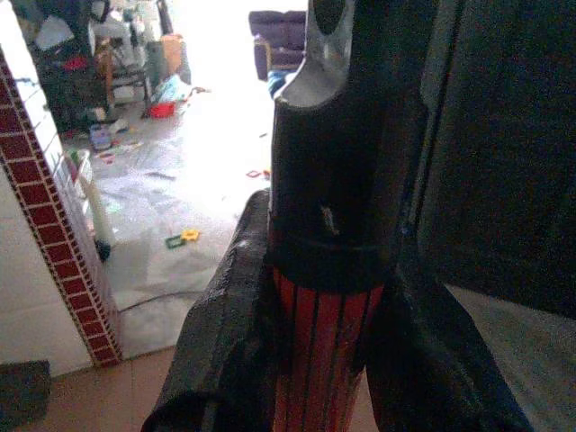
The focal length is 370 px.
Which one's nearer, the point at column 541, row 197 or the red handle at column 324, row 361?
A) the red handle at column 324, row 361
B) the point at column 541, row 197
A)
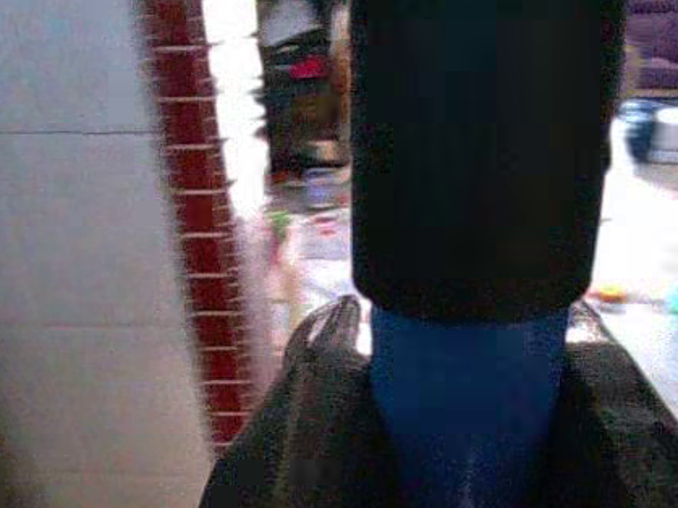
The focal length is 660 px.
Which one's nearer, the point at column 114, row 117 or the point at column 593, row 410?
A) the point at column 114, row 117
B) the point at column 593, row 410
B)
